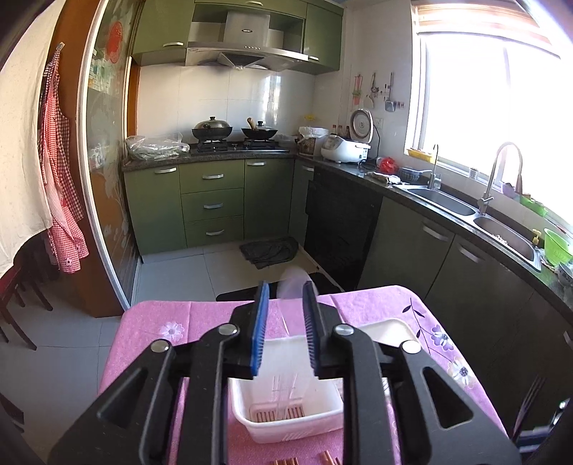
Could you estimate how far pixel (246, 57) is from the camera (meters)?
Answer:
About 1.318 meters from the camera.
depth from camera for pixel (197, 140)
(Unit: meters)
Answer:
It's 1.681 meters away.
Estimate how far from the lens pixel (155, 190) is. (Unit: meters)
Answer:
Estimated at 1.316 meters.
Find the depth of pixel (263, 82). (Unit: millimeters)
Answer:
Somewhere near 1731 millimeters.
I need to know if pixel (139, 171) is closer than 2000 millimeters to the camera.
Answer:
yep
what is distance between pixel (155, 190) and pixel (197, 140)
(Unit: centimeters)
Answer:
Best guess: 64.4 centimeters.
